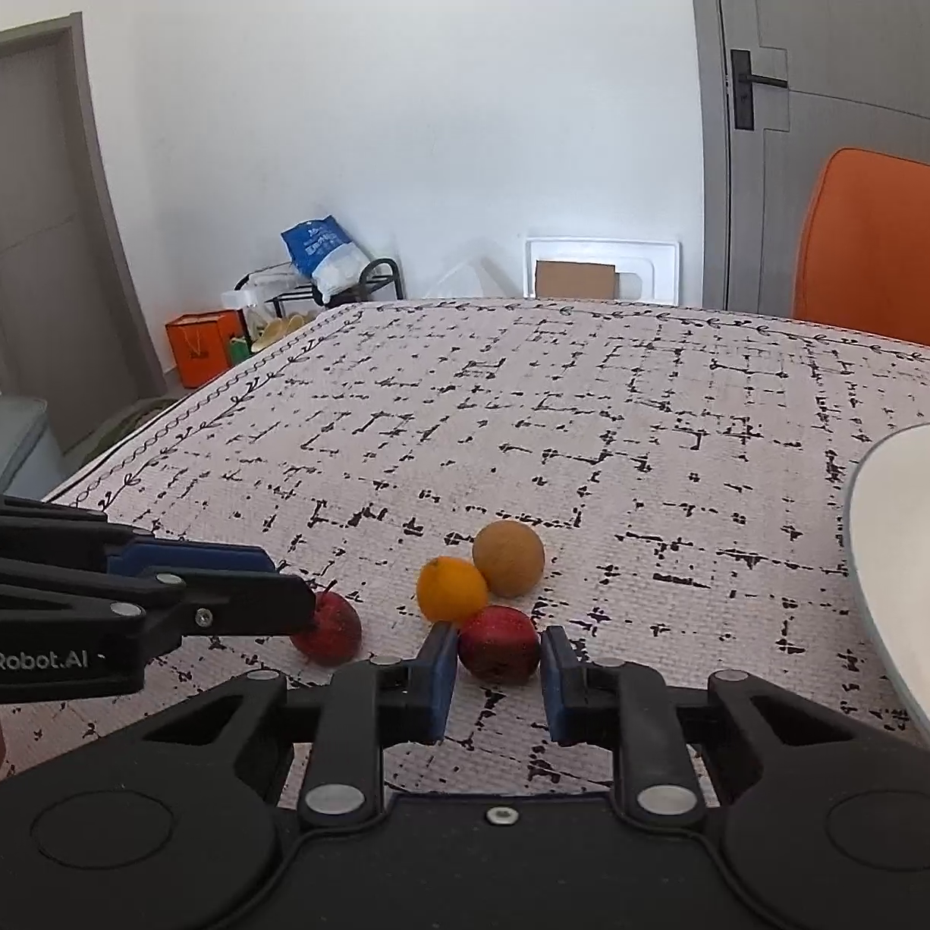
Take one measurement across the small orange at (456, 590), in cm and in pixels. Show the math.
Actual size ≈ 2.2 cm
Endpoints: (416, 586), (489, 595)
Apparent size = √((489 - 416)² + (595 - 586)²) = 74 px
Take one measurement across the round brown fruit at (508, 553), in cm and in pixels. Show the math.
Actual size ≈ 2.8 cm
Endpoints: (490, 522), (531, 591)
Apparent size = √((531 - 490)² + (591 - 522)²) = 80 px
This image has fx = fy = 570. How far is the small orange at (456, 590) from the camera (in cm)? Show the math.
Depth = focal length × actual size / apparent size = 570 × 2.2 / 74 = 16.9 cm
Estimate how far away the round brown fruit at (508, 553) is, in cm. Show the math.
Depth = focal length × actual size / apparent size = 570 × 2.8 / 80 = 19.9 cm
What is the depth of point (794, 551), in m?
0.196
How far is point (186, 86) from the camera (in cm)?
154.2
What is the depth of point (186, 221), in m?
1.960
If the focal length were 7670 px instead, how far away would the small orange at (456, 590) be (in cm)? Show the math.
Depth = focal length × actual size / apparent size = 7670 × 2.2 / 74 = 228.0 cm
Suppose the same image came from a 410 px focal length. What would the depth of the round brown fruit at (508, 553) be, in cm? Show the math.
Depth = focal length × actual size / apparent size = 410 × 2.8 / 80 = 14.3 cm
